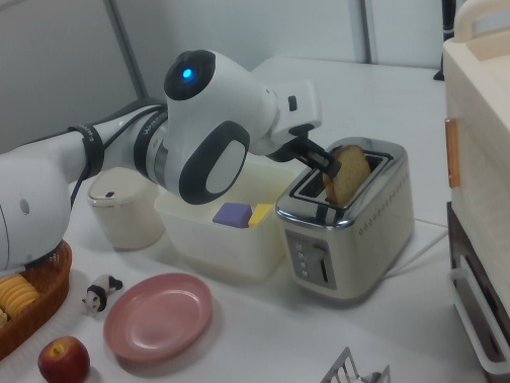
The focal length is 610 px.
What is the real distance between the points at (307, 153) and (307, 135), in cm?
2.8
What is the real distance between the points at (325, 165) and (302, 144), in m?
0.047
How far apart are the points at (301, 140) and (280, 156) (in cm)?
3.6
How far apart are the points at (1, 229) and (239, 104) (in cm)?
30.3
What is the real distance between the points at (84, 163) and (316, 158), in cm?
32.7
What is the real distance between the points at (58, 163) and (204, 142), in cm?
17.1
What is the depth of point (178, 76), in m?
0.711
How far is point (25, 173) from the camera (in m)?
0.579
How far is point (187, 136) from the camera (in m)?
0.711
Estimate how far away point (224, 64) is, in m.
0.708
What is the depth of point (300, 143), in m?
0.855
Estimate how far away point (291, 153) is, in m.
0.857
